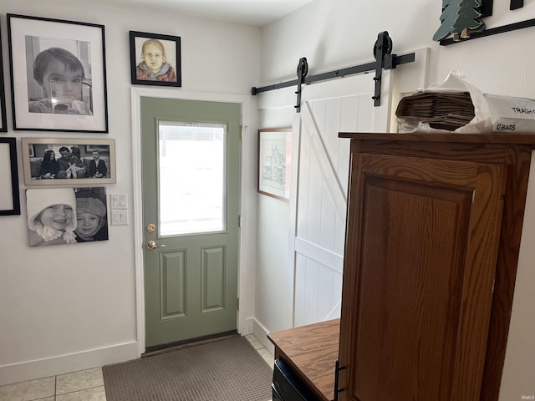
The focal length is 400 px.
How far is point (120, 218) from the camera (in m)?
2.953
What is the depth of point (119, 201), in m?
2.932
